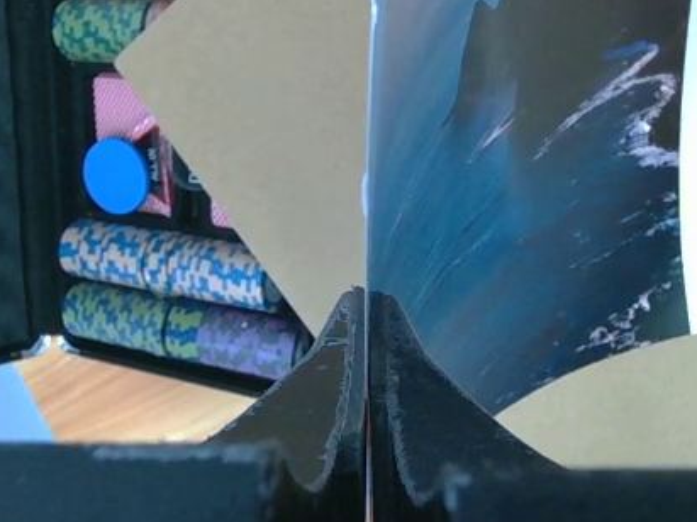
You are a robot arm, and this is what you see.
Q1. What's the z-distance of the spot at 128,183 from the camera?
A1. 19.1 inches

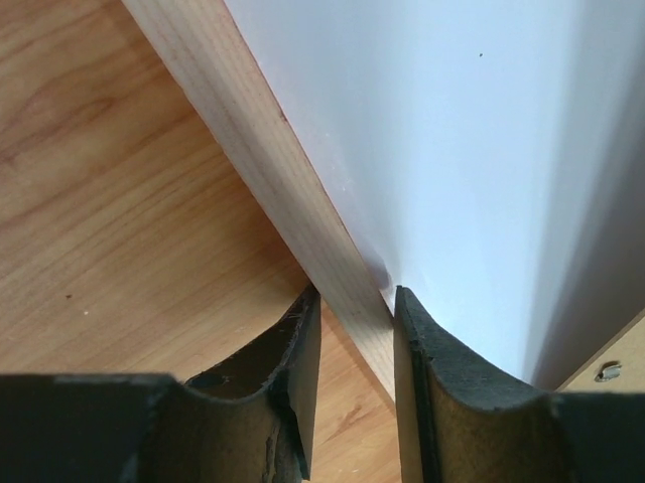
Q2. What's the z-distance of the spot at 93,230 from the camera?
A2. 4.5 inches

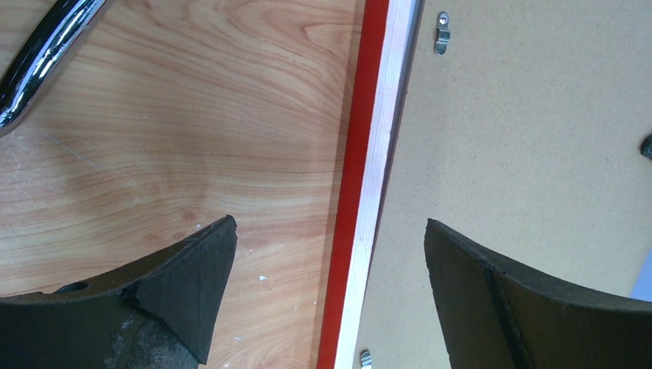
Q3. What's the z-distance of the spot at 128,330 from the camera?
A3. 2.8 inches

